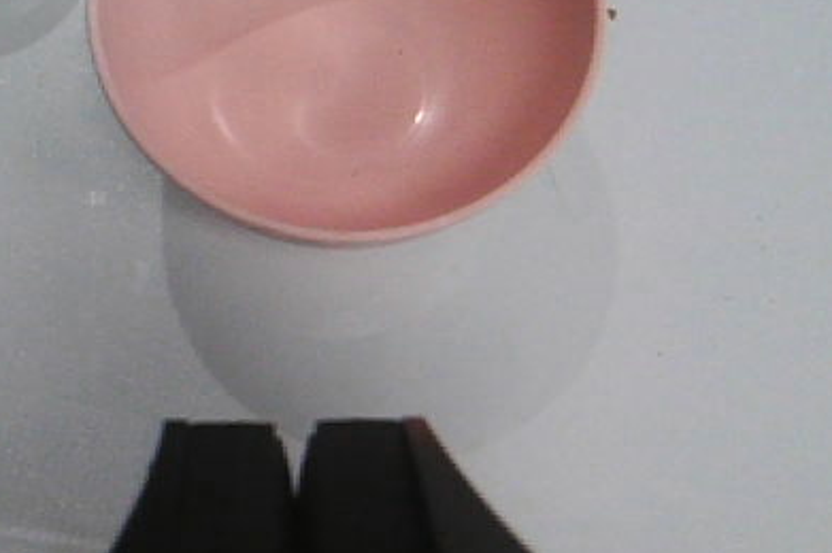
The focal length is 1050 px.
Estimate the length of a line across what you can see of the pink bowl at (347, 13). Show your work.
True span ≈ 13.3 cm
Edge pixels: (90, 12), (601, 12)
Span in pixels = 601 - 90 = 511 px
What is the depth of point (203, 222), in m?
0.32
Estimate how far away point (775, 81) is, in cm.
33.0
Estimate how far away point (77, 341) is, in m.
0.30
